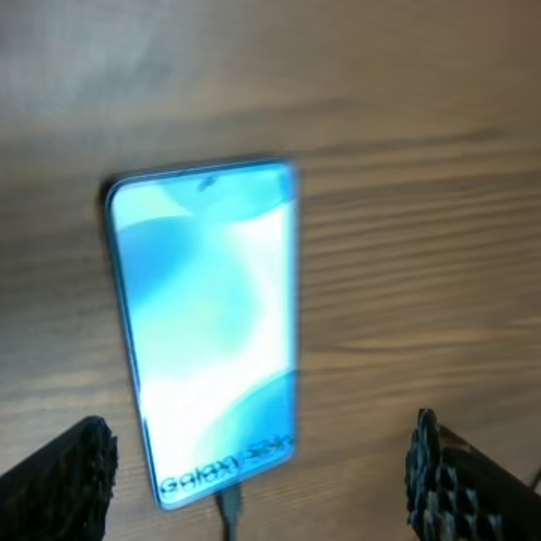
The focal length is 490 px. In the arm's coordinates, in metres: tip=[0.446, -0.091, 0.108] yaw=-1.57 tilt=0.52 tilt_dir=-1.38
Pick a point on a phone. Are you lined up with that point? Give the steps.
Phone: at (200, 223)
Spot straight below the gripper: (130, 272)
Offset right in the image: about 0.028 m
Offset up in the image: about 0.016 m
Image right, in the arm's axes = (cos(yaw), sin(yaw)) = (cos(-1.57), sin(-1.57)) = (0.001, -1.000)
Image up, in the arm's axes = (-sin(yaw), cos(yaw)) = (1.000, 0.001)
Move = offset right * image right + offset up * image up = 0.028 * (0.001, -1.000) + 0.016 * (1.000, 0.001) = (0.016, -0.028) m
Goal = tip + move = (0.446, -0.091) + (0.016, -0.028) = (0.462, -0.119) m
Distance to move = sqrt(0.016^2 + (-0.028)^2) = 0.032 m
Lined up (within 0.02 m)? 0.032 >= 0.02, so no
